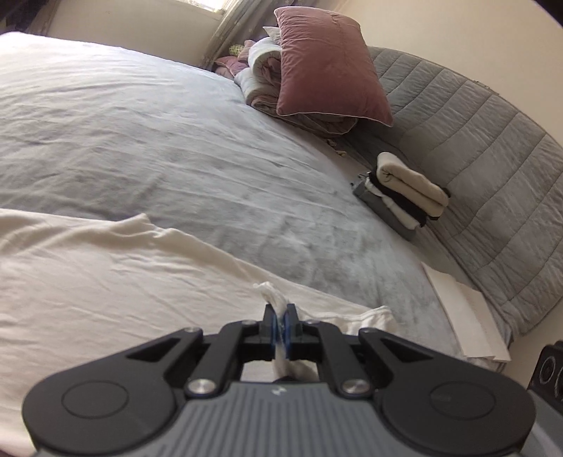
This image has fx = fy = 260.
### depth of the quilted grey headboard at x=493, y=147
About 25.8 inches.

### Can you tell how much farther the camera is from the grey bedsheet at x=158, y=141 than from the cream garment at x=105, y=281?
Close to 7.5 inches.

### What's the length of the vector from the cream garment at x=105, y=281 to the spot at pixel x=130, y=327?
About 1.5 inches, straight-line.

